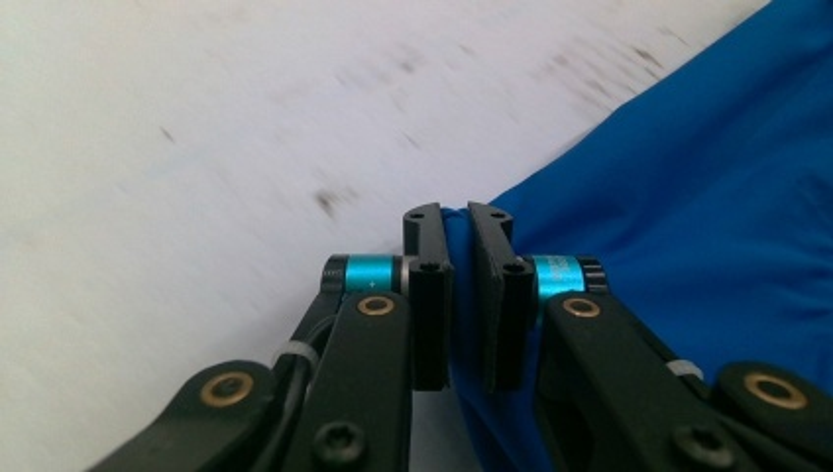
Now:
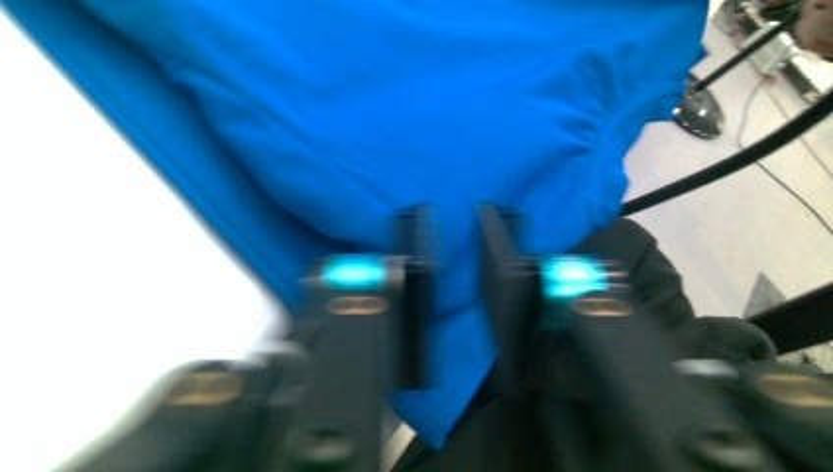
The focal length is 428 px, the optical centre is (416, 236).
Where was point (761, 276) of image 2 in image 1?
out of view
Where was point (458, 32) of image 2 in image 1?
out of view
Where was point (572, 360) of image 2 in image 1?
on the gripper
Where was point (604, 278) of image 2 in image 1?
on the gripper
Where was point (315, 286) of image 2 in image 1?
on the gripper
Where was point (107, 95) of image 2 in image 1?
out of view
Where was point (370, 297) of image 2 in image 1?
on the gripper
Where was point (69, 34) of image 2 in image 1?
out of view
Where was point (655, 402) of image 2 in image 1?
on the gripper
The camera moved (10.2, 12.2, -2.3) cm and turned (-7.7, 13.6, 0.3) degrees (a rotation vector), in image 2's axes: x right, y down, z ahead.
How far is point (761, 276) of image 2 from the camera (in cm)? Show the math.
Same point in image 1: out of view, so can't triangulate
Estimated depth ≈ 118.6 cm
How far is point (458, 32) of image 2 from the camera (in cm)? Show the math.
Same point in image 1: out of view, so can't triangulate
Estimated depth ≈ 18.5 cm
